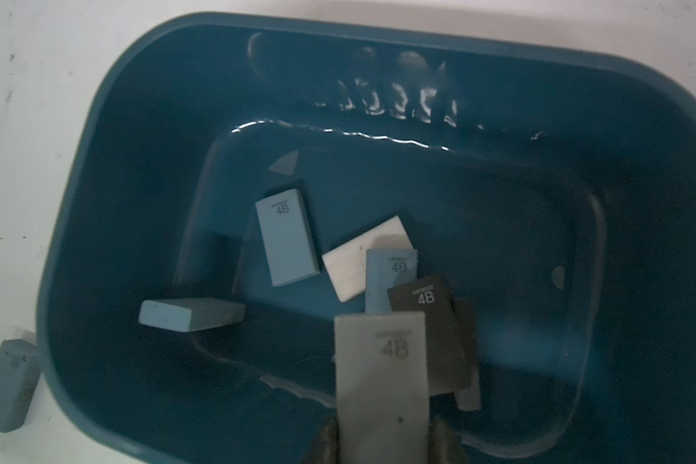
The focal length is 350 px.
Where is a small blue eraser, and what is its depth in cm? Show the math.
Location: (282, 216)
Edge pixels: (276, 194), (296, 281)
Size in pixels = √((296 − 276)² + (281 − 194)²) = 89 px
Actual size ≈ 4.6 cm
Depth = focal length × actual size / size in pixels = 350 × 4.6 / 89 = 18.1 cm
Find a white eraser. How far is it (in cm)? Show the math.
Location: (381, 347)
Edge pixels: (337, 411), (428, 406)
Size in pixels = √((428 − 337)² + (411 − 406)²) = 91 px
Actual size ≈ 2.4 cm
Depth = focal length × actual size / size in pixels = 350 × 2.4 / 91 = 9.2 cm
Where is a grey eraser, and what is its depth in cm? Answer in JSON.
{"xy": [16, 372], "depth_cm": 20.7}
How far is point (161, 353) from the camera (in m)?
0.179
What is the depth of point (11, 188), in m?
0.234
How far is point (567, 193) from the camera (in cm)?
17.3
